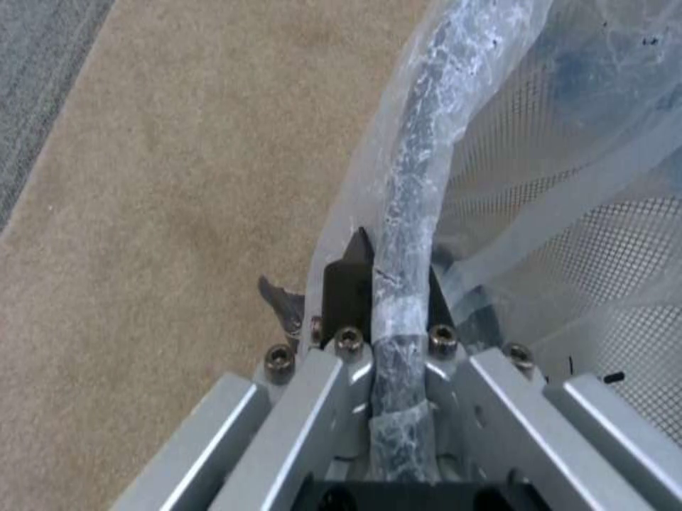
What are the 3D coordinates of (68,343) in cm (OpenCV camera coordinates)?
(-29.4, 6.8, 36.7)

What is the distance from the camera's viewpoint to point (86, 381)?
35.8cm

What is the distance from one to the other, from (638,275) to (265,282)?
1.064 feet

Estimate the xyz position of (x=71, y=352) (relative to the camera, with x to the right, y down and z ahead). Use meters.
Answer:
(-0.289, 0.075, 0.365)

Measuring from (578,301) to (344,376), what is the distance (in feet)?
0.698

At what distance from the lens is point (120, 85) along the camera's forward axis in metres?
0.460

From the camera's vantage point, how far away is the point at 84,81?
45.9cm

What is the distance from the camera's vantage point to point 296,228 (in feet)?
1.362

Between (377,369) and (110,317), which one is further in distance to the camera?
(110,317)

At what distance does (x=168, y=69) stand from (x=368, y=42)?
11.08 inches

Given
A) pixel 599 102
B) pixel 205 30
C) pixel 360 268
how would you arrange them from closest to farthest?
pixel 360 268
pixel 599 102
pixel 205 30

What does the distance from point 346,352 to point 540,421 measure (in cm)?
4.9

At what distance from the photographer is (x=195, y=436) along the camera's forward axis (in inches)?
2.79

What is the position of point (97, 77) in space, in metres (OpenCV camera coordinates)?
(-0.331, -0.185, 0.462)

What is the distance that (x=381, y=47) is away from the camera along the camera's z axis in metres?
0.499

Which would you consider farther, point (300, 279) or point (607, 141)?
point (300, 279)

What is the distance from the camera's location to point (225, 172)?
1.415ft

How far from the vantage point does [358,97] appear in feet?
1.551

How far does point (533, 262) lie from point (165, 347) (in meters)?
0.356

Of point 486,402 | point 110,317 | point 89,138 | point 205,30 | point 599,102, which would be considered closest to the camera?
point 486,402

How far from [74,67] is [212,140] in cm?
22.2

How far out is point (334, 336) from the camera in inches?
4.12
